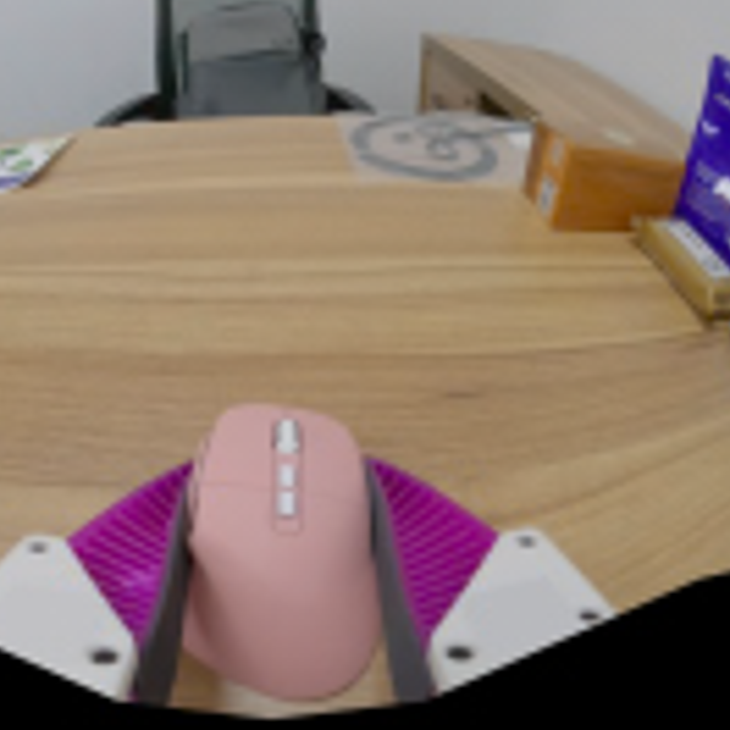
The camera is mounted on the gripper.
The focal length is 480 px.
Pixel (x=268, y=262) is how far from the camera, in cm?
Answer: 31.3 cm
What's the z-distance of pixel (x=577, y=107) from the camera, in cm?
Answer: 69.4 cm
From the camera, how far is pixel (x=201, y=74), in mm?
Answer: 889 mm
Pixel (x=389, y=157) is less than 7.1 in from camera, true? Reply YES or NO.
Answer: NO
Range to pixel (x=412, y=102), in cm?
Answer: 155.2 cm
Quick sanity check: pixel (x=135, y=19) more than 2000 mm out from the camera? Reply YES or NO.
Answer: NO
